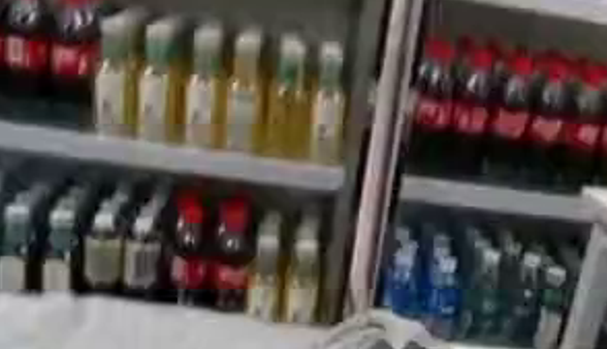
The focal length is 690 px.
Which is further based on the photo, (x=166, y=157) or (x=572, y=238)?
(x=572, y=238)

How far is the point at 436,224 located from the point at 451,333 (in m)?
0.247

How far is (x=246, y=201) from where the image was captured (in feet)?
4.423

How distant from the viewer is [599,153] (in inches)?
47.96

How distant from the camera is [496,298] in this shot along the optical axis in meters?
1.258

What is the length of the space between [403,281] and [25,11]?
77.7 cm

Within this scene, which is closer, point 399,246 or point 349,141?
point 349,141

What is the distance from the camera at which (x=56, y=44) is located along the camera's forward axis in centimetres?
118.2

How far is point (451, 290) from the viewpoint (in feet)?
4.076

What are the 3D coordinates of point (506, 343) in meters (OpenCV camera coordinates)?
(0.397, 0.329, 1.279)

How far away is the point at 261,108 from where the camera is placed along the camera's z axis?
1.203 metres

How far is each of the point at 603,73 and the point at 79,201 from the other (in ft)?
3.297

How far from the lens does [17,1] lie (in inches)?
46.39

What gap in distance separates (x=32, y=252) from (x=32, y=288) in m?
0.064

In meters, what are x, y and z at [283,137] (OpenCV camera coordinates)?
(-0.030, -0.063, 1.212)

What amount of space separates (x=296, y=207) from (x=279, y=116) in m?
0.271

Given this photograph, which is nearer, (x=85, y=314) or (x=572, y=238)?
(x=85, y=314)

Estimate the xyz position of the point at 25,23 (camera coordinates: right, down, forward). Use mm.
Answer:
(-442, -240, 1175)

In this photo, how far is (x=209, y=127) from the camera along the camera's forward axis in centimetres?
120.1

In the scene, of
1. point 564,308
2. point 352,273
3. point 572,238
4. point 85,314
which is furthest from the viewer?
point 572,238

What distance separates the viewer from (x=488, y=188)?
119.2 cm

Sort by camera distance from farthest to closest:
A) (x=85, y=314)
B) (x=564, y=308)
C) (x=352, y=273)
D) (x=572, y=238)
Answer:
1. (x=572, y=238)
2. (x=564, y=308)
3. (x=352, y=273)
4. (x=85, y=314)

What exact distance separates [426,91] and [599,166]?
365 mm
